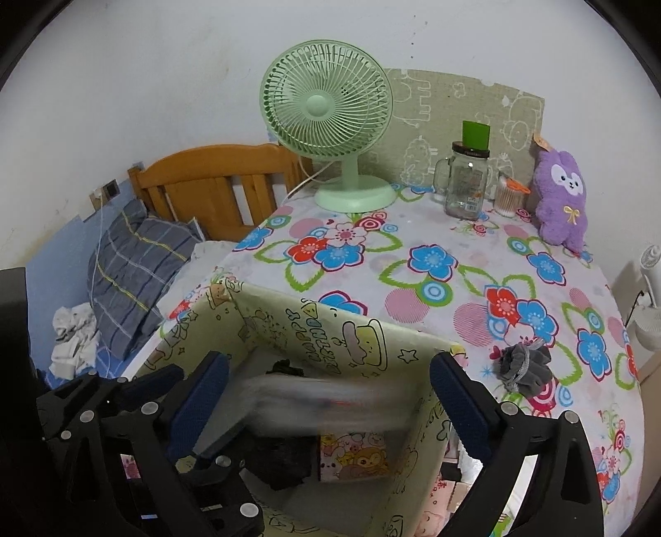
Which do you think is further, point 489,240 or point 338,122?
point 489,240

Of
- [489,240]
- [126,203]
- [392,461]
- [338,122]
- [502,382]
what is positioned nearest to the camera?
[392,461]

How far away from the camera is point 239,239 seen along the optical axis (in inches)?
35.16

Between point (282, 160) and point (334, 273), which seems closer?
point (334, 273)

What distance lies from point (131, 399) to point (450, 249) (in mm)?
425

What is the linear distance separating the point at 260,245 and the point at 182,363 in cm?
28.3

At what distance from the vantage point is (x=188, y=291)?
1.532 ft

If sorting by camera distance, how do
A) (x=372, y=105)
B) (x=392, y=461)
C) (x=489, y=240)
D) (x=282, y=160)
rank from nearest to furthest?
(x=392, y=461) → (x=372, y=105) → (x=489, y=240) → (x=282, y=160)

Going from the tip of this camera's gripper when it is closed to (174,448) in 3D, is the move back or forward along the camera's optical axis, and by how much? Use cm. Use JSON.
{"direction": "back", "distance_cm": 7.3}

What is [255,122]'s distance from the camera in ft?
1.935

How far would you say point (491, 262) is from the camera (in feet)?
1.100

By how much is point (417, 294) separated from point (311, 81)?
0.342m

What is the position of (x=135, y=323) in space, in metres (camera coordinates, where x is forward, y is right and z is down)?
(0.636, -0.618, 0.129)

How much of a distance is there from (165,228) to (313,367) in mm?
915

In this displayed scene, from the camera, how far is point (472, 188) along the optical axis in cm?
38.5

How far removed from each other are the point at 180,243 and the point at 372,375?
85.5cm

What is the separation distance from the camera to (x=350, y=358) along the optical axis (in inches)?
7.32

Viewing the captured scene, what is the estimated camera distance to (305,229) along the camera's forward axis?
448 millimetres

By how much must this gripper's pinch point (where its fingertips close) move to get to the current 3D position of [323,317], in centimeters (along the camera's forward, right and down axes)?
(4.4, -0.5, -1.3)

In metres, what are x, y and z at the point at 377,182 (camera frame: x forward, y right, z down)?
(0.532, 0.110, -0.225)

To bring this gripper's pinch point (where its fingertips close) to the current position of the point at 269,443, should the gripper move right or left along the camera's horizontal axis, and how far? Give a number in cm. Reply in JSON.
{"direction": "left", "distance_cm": 4.4}

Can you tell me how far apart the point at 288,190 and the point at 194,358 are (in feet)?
1.889

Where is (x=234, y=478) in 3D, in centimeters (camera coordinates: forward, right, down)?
(7.9, -4.0, 8.4)

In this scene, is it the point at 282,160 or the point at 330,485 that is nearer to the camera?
the point at 330,485

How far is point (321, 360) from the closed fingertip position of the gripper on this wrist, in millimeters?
82

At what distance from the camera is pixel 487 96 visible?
0.349 meters

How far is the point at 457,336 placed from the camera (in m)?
0.253
